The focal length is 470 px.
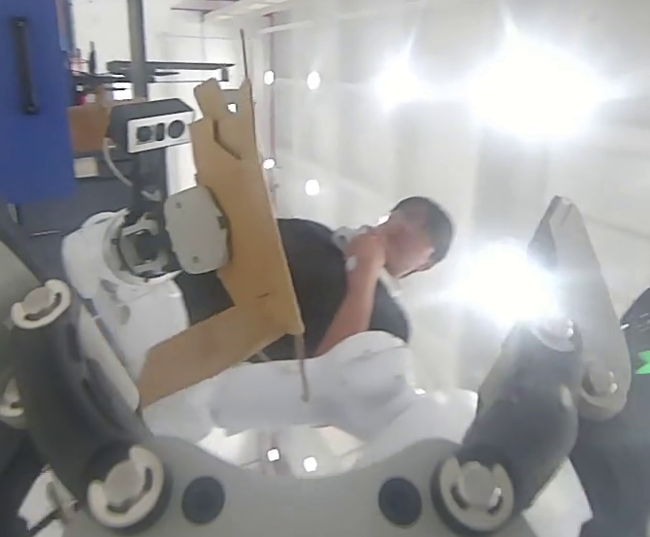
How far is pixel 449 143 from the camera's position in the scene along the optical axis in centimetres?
633.4

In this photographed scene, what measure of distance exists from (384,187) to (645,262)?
337.2cm

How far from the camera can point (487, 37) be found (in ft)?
19.50

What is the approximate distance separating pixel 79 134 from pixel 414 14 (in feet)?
22.68

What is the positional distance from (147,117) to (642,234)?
5.86 meters

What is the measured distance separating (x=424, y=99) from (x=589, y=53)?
2141 millimetres

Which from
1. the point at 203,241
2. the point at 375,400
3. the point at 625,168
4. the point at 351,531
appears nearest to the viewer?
the point at 351,531

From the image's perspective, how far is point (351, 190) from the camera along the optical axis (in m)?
7.32

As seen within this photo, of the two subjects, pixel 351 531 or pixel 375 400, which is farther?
pixel 375 400

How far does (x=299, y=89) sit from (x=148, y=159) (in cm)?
802.2

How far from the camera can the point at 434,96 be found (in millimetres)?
6400

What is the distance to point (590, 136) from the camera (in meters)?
5.31

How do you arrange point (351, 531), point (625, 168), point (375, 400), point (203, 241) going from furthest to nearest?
1. point (625, 168)
2. point (375, 400)
3. point (203, 241)
4. point (351, 531)

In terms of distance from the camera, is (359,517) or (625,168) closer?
(359,517)

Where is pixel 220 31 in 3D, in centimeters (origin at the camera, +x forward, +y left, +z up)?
(757.7, 184.5, 415.0)

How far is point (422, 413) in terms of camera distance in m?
0.57

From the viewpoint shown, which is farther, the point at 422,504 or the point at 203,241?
the point at 203,241

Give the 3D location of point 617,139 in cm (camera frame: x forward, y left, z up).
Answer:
(509.8, -330.5, 142.6)

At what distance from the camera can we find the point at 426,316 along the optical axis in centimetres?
655.7

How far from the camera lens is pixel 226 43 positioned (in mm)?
7681

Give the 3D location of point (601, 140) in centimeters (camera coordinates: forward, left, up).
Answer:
(521.1, -319.3, 144.6)

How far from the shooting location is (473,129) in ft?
20.07

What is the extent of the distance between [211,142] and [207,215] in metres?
0.05
